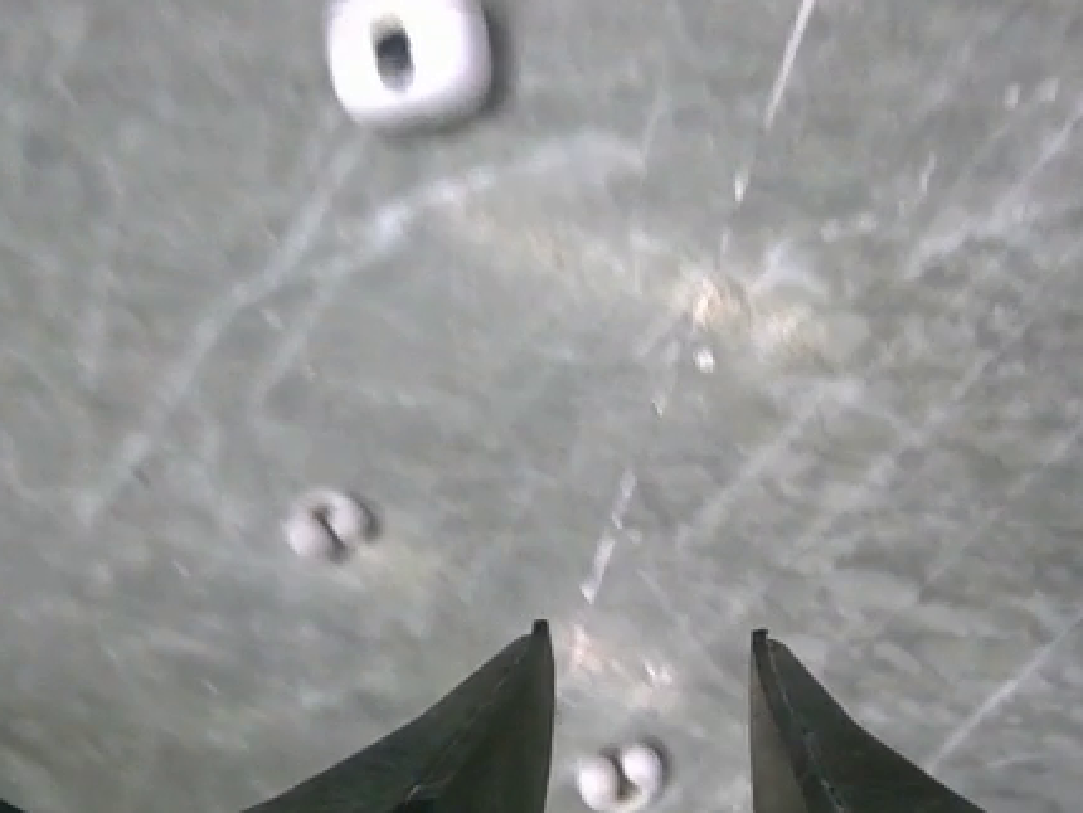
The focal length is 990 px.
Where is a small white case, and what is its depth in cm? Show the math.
Pixel: (406, 33)
Endpoints: (327, 56), (490, 40)
Apparent span = sqrt((490 - 327)**2 + (56 - 40)**2) = 164 px
Real span ~ 5.4 cm
Depth = focal length * real span / apparent span = 990 * 5.4 / 164 = 32.6 cm
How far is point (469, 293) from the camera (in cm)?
33.6
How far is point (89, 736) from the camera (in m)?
0.377
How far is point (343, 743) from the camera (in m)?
0.354
